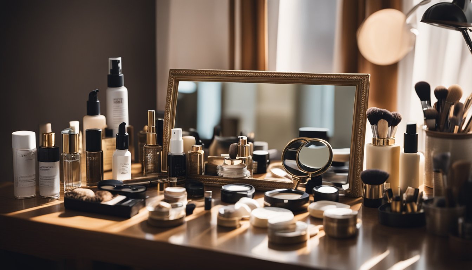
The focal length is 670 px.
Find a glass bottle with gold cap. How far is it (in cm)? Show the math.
Pixel: (48, 167)
Endpoints: (47, 132), (50, 198)
Span in the image = √((50 - 47)² + (198 - 132)²) = 66 px
True span ≈ 11.7 cm
Distance = focal length · true span / span in the image = 670 · 11.7 / 66 = 118.8 cm
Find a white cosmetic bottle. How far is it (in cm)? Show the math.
Pixel: (116, 96)
Endpoints: (115, 57), (117, 132)
Span in the image = √((117 - 115)² + (132 - 57)²) = 75 px
True span ≈ 15.3 cm
Distance = focal length · true span / span in the image = 670 · 15.3 / 75 = 136.7 cm
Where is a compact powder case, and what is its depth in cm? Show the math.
Pixel: (287, 199)
Endpoints: (263, 197), (308, 201)
Span in the image = √((308 - 263)² + (201 - 197)²) = 45 px
True span ≈ 7.8 cm
Distance = focal length · true span / span in the image = 670 · 7.8 / 45 = 116.1 cm
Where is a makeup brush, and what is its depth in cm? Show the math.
Pixel: (448, 102)
Endpoints: (439, 129), (457, 84)
Span in the image = √((457 - 439)² + (129 - 84)²) = 48 px
True span ≈ 8.5 cm
Distance = focal length · true span / span in the image = 670 · 8.5 / 48 = 118.6 cm
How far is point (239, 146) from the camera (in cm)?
129.6
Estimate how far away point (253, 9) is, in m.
1.495
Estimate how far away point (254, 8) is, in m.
1.495
